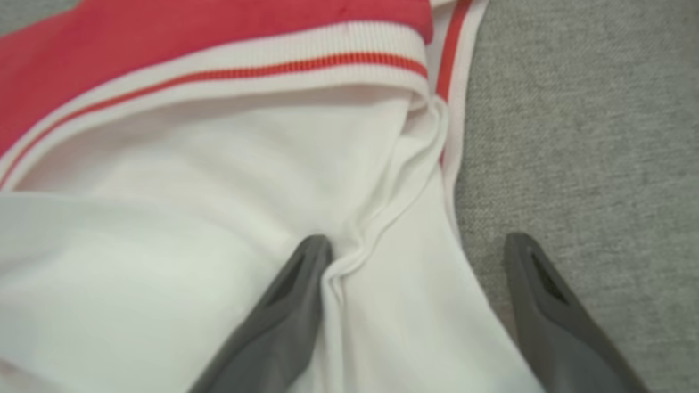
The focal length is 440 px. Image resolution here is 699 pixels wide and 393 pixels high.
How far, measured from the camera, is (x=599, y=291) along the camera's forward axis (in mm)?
85

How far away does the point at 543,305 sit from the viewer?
76mm

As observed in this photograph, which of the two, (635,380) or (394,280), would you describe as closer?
(635,380)

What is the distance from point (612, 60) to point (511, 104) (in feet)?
0.091

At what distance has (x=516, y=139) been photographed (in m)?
0.101

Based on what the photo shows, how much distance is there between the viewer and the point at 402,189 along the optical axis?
3.83 inches

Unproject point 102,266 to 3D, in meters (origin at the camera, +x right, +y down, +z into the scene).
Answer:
(-0.058, 0.017, 0.109)

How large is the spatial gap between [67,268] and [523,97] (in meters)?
0.117

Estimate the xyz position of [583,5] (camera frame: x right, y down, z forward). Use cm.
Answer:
(6.1, -5.0, 11.0)

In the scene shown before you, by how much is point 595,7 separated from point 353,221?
84 millimetres

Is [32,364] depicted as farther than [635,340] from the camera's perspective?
Yes

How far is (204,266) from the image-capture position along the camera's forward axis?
0.341ft

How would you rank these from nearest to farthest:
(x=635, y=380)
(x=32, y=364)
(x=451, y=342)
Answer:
1. (x=635, y=380)
2. (x=451, y=342)
3. (x=32, y=364)

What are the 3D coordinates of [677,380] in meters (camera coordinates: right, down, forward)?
(0.062, 0.035, 0.076)

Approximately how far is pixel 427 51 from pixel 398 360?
0.075 meters

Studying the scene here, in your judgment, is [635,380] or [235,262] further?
[235,262]

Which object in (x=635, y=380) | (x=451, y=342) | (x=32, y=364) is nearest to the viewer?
(x=635, y=380)

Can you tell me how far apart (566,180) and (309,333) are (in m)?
0.065

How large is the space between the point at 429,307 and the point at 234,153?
5.7 cm

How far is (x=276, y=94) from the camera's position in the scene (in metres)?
0.103

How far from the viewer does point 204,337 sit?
9.9 cm

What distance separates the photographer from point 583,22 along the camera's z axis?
0.109 m

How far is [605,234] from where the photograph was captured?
3.48 inches
